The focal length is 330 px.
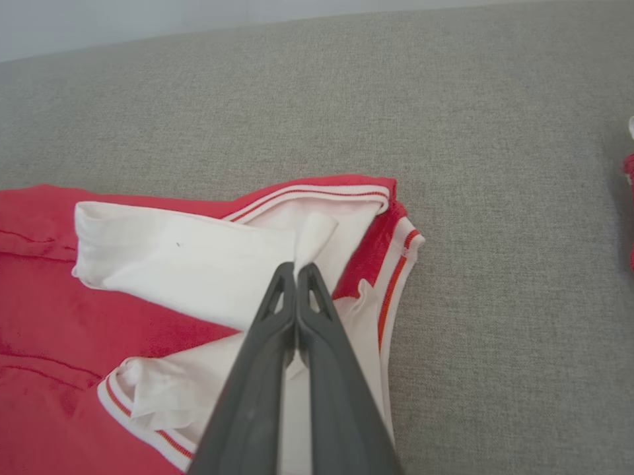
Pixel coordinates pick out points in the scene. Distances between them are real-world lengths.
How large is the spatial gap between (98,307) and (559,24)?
1.369ft

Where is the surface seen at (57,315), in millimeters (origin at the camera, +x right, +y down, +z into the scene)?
(-161, 48, 189)

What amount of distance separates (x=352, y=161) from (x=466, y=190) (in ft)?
0.239

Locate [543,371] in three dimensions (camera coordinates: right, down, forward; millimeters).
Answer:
(108, 64, 149)

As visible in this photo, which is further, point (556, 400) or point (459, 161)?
point (459, 161)

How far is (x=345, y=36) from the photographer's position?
1.008 feet

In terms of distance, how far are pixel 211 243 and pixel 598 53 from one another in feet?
1.072

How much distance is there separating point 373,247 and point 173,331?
0.122 meters

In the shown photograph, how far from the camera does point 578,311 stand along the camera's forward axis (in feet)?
0.522

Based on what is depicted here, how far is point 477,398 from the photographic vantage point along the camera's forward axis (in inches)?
5.83

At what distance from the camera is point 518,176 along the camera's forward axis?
200 mm

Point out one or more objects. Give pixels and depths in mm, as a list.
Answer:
- white sleeve cloth [182, 264]: 149 mm

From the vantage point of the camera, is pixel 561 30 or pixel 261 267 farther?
pixel 561 30

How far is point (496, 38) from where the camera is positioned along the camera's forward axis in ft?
0.918

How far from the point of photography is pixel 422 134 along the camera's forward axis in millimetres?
225

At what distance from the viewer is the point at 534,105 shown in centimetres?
23.0

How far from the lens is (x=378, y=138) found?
0.747 ft

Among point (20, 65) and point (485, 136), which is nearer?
point (485, 136)
